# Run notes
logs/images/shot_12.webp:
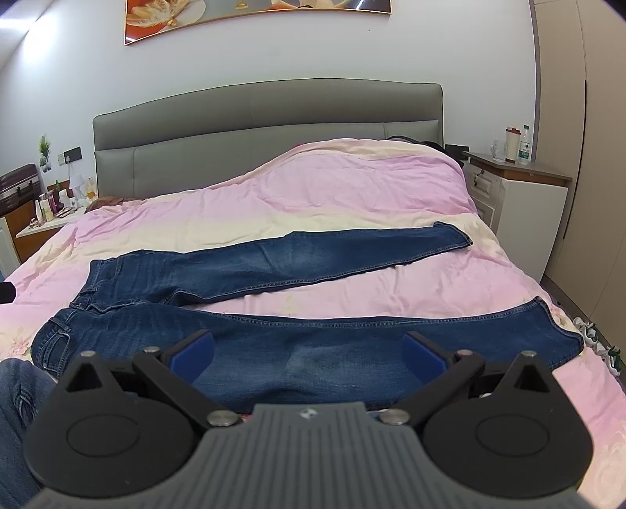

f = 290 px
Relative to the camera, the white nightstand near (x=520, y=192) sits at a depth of 3.8 feet.
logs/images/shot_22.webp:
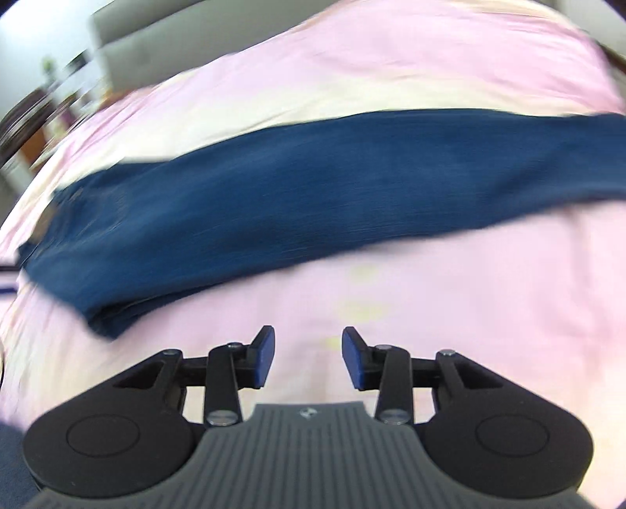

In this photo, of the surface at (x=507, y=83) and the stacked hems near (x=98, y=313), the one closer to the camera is the stacked hems near (x=98, y=313).
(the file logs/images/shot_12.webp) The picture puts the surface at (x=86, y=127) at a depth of 4.1 feet.
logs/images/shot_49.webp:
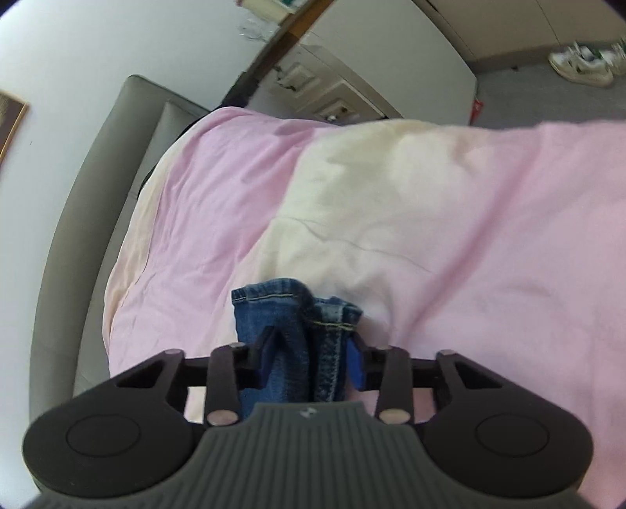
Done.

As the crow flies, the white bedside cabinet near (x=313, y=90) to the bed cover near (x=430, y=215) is 2.6 feet.
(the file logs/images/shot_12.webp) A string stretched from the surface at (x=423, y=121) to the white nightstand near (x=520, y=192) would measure 2.0 feet.
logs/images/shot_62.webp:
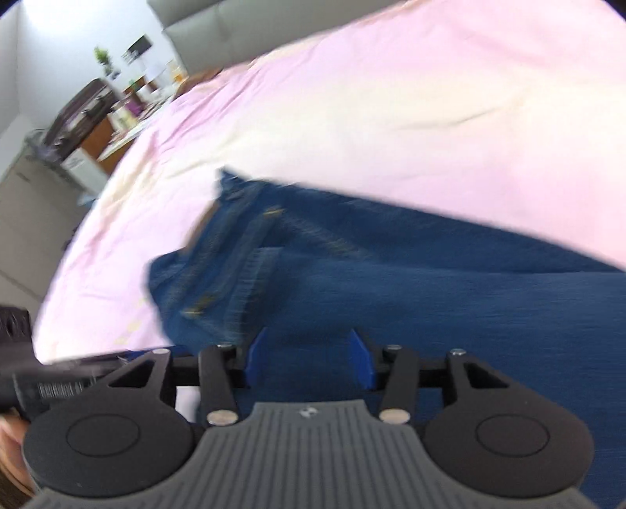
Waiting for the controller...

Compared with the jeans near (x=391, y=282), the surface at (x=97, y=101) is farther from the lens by 3.1 feet.
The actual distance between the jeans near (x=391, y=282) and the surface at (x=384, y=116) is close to 0.8 feet.
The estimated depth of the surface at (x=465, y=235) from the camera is 0.8 feet.
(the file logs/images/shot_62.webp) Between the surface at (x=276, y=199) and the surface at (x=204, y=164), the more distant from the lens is the surface at (x=204, y=164).
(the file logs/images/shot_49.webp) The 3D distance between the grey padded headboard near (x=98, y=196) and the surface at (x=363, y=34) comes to 3.0 feet.
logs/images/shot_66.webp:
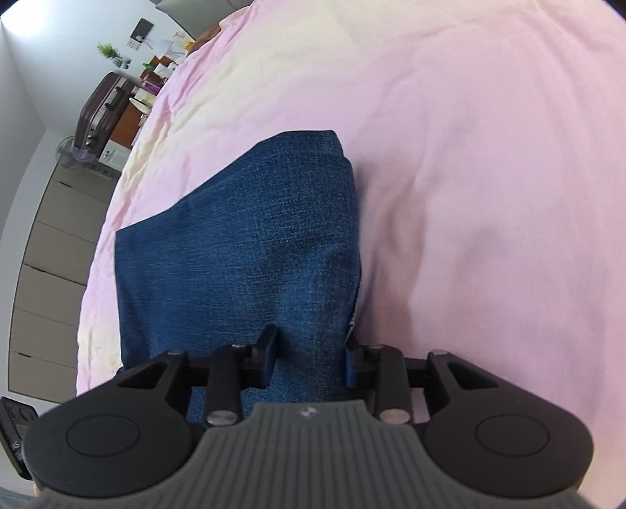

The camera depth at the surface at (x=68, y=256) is 6.9 feet.
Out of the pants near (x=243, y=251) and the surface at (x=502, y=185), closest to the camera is the surface at (x=502, y=185).
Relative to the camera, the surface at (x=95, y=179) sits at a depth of 7.3 feet.
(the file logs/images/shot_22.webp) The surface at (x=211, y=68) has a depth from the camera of 1.9 feet.
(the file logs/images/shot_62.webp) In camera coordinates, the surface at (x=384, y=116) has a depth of 1.1 feet.
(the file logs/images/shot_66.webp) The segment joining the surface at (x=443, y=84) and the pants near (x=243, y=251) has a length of 0.5 feet.
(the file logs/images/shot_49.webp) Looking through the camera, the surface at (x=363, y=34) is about 2.1 feet away.
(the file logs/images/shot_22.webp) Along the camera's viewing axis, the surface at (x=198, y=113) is 1.5 feet out.
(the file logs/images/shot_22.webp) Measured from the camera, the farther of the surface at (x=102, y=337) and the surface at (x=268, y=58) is the surface at (x=268, y=58).
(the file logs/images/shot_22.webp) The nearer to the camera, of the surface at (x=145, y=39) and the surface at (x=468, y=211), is the surface at (x=468, y=211).
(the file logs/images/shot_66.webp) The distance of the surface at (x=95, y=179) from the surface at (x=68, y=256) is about 2.6 feet.
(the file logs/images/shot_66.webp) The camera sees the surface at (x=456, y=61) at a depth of 0.4 feet.
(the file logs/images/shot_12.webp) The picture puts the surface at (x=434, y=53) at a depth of 3.9 feet.
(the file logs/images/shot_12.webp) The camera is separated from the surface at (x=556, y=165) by 4.2 feet.
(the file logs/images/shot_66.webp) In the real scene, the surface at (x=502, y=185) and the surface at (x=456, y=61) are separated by 0.3 feet, point to point.
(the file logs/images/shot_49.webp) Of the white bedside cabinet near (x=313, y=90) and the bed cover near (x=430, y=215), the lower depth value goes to the bed cover.
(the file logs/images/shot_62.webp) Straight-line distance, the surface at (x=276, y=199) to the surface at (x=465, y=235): 0.6 feet.
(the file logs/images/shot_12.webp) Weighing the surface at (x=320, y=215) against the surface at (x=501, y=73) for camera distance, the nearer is the surface at (x=320, y=215).
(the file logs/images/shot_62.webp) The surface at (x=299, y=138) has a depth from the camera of 1.3 feet.
